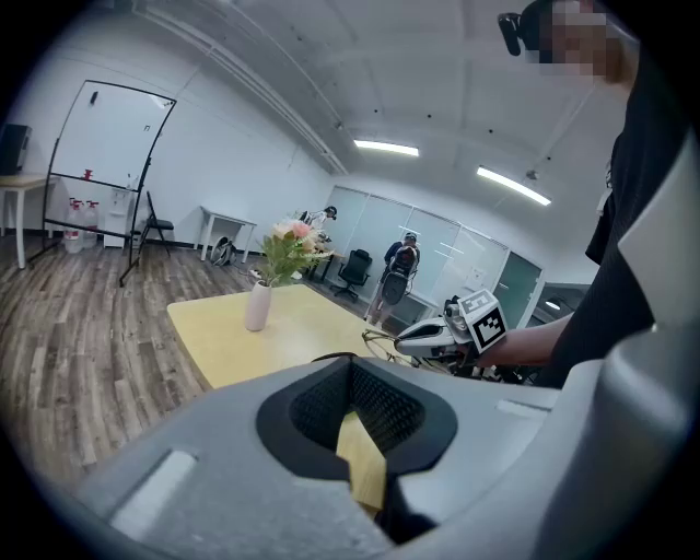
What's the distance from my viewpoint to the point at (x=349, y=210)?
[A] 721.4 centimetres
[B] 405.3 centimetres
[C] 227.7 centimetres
[B]
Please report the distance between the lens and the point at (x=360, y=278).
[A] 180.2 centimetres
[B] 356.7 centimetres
[B]
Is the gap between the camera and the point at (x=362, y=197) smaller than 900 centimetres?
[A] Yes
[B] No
[A]
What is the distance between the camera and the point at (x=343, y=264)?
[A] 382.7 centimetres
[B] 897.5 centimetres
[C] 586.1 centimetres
[A]
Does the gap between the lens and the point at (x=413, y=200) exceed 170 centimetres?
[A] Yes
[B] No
[A]
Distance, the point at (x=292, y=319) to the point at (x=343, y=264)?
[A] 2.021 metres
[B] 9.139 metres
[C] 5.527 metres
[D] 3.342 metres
[D]
